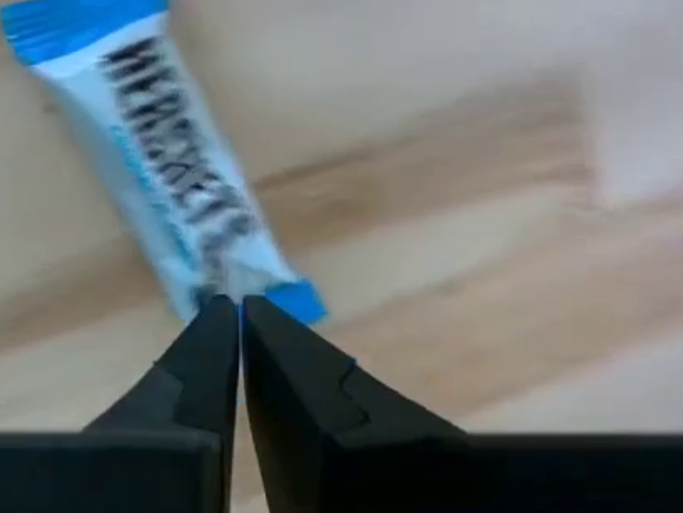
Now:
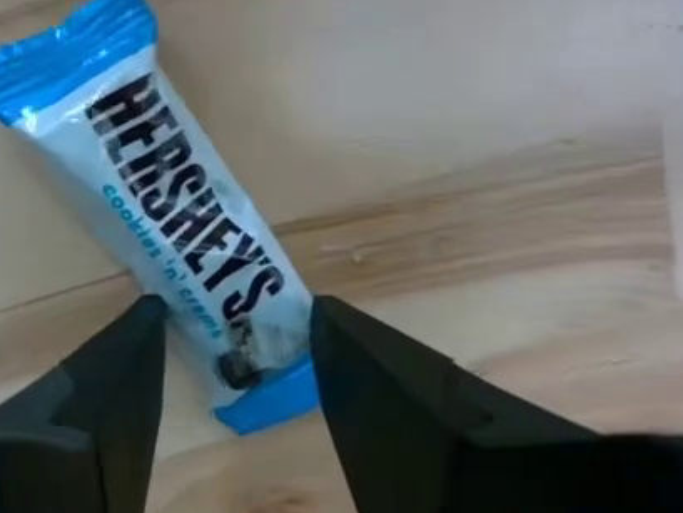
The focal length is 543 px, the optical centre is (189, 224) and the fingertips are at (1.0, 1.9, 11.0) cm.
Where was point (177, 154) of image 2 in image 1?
[175, 107]
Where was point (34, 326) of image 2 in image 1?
[65, 283]
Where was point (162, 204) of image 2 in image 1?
[158, 148]
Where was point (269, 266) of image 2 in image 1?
[242, 212]
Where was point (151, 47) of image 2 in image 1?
[161, 14]
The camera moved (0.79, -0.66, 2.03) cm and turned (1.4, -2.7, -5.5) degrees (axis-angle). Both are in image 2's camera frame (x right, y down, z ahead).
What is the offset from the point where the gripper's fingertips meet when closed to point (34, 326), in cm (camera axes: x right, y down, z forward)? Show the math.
In image 1: (65, 283)
Lens distortion: small
With the camera's turn undone = (65, 283) rotated by (-1.4, 2.7, 5.5) degrees = (86, 285)
Disparity in x = 86 − 34 = 52 px
Pixels from centre = 86 − 189 = -103 px
Depth = (focal length × move right − pixels from centre × move ahead) ÷ disparity = (543 × 0.79 − (-103) × 2.03) ÷ 52 = (428.97 − (-209.09)) ÷ 52 = 638.06 ÷ 52 = 12.3 cm
Right of the camera = (x − centre x) × depth ÷ focal length = (34 − 189) × 12.3 ÷ 543 = -3.5 cm
Down from the camera = (y − centre y) × depth ÷ focal length = (326 − 224) × 12.3 ÷ 543 = 2.3 cm
From the fingertips = (right, down, depth) − fingertips = (-3.5, 2.3, 12.3) − (1.0, 1.9, 11.0) = (-4.5, 0.4, 1.3) cm
Between the fingers? maybe
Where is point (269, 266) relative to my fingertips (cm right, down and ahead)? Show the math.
In image 1: (242, 212)
Lens distortion: small
With the camera's turn undone = (242, 212) rotated by (-1.4, 2.7, 5.5) degrees = (268, 232)
Disparity in y = 232 − 266 = -34 px
Pixels from centre = 232 − 224 = 8 px
Depth = (focal length × move down − pixels from centre × move ahead) ÷ disparity = (543 × (-0.66) − 8 × 2.03) ÷ (-34) = (-358.38 − 16.24) ÷ (-34) = -374.62 ÷ (-34) = 11.0 cm
Right of the camera = (x − centre x) × depth ÷ focal length = (269 − 189) × 11.0 ÷ 543 = 1.6 cm
Down from the camera = (y − centre y) × depth ÷ focal length = (266 − 224) × 11.0 ÷ 543 = 0.9 cm
From the fingertips = (right, down, depth) − fingertips = (1.6, 0.9, 11.0) − (1.0, 1.9, 11.0) = (0.6, -1.0, 0.0) cm
Between the fingers? yes
